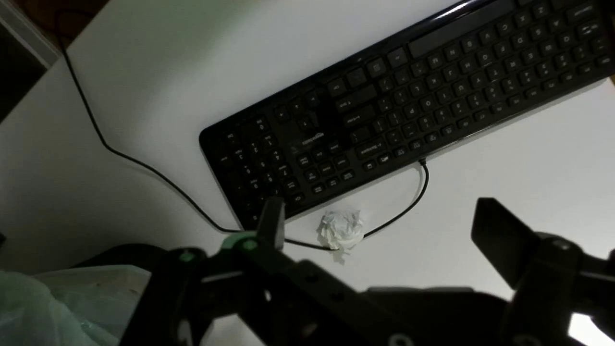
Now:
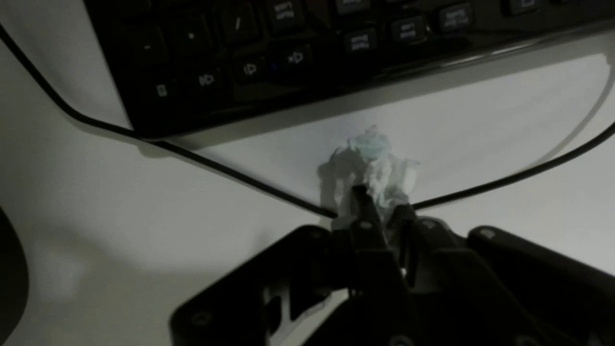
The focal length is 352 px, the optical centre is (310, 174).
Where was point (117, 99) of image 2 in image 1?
[235, 221]
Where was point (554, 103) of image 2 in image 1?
[402, 188]
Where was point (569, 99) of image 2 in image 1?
[407, 186]
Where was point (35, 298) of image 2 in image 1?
hidden
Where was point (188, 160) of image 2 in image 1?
hidden
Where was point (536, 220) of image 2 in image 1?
[414, 234]
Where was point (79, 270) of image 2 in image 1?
hidden
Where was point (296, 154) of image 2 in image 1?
[306, 227]
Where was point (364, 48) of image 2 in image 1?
[320, 191]
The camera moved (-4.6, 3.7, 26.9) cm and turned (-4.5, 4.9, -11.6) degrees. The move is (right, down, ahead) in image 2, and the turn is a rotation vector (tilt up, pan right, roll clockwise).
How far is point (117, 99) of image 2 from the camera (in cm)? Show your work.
In image 1: (235, 221)
Lens distortion: small
Without the rotation = (235, 221) rotated by (4.5, -4.9, 11.6) degrees = (198, 175)
Disparity in x = 198 − 117 = 81 px
Pixels from centre = 198 − 310 = -112 px
Depth = (focal length × move right − pixels from centre × move ahead) / disparity = (352 × (-4.6) − (-112) × 26.9) / 81 = (-1619.2 − (-3012.8)) / 81 = 1393.6 / 81 = 17.2 cm
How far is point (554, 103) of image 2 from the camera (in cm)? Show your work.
In image 1: (402, 188)
Lens distortion: small
Without the rotation = (402, 188) rotated by (4.5, -4.9, 11.6) degrees = (369, 175)
Disparity in x = 369 − 554 = -185 px
Pixels from centre = 369 − 310 = 59 px
Depth = (focal length × move right − pixels from centre × move ahead) / disparity = (352 × (-4.6) − 59 × 26.9) / (-185) = (-1619.2 − 1587.1) / (-185) = -3206.3 / (-185) = 17.3 cm
